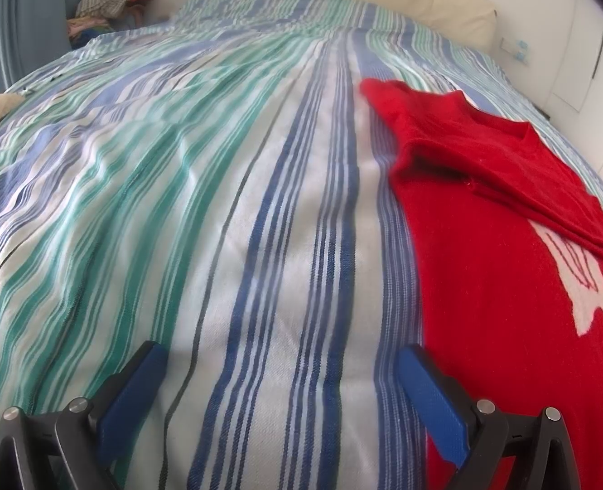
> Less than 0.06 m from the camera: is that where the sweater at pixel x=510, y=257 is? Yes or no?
no
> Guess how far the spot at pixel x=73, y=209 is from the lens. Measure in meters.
roughly 0.11 m
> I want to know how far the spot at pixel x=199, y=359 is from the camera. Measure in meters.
roughly 0.08 m
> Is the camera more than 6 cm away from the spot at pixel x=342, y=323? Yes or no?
yes
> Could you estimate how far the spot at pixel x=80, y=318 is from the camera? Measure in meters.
roughly 0.08 m
